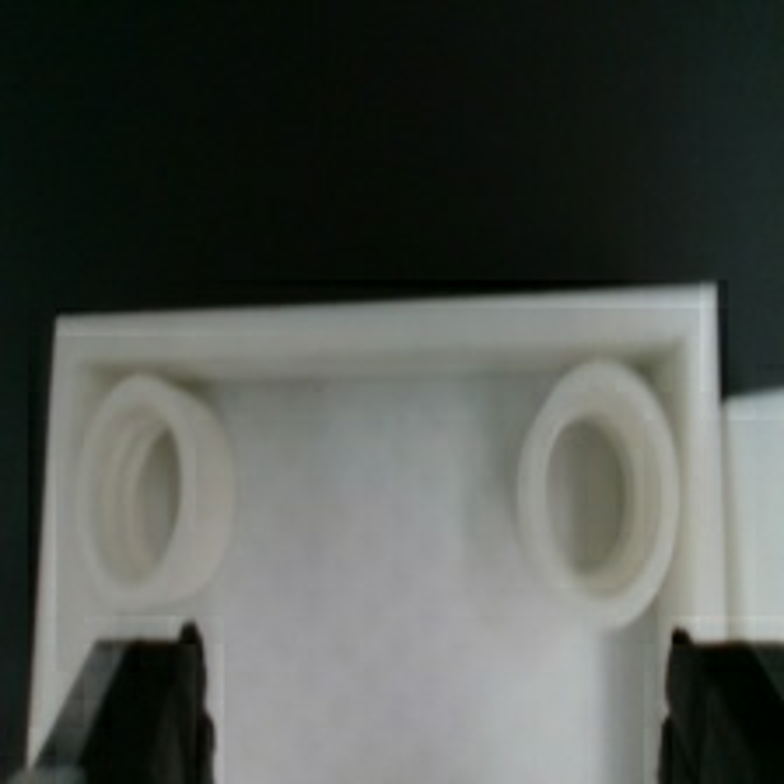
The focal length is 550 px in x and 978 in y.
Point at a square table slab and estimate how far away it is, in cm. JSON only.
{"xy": [386, 421], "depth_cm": 16.0}
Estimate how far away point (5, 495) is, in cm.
17.6
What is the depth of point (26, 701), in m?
0.170
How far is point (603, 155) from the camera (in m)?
0.159
